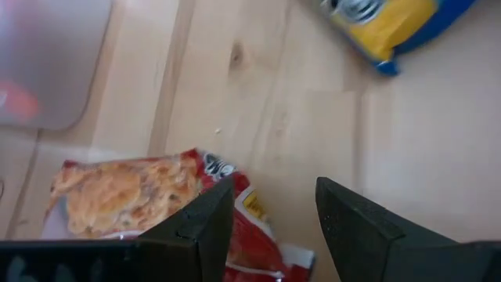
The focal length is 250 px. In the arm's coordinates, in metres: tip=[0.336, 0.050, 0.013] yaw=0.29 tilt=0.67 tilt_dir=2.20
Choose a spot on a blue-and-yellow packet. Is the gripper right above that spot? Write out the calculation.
Blue-and-yellow packet: at (388, 27)
Spot straight below the gripper: (282, 191)
Error right in the image ≈ 0.052 m
Error up in the image ≈ 0.067 m
Image right, in the arm's axes = (cos(yaw), sin(yaw)) = (cos(0.29), sin(0.29)) = (0.958, 0.286)
Image up, in the arm's axes = (-sin(yaw), cos(yaw)) = (-0.286, 0.958)
Move = error right * image right + error up * image up = 0.052 * (0.958, 0.286) + 0.067 * (-0.286, 0.958) = (0.031, 0.079) m
Goal = tip + move = (0.336, 0.050) + (0.031, 0.079) = (0.367, 0.129) m
Distance to move = sqrt(0.031^2 + 0.079^2) = 0.085 m
Lined up (within 0.02 m)? 0.085 >= 0.02, so no
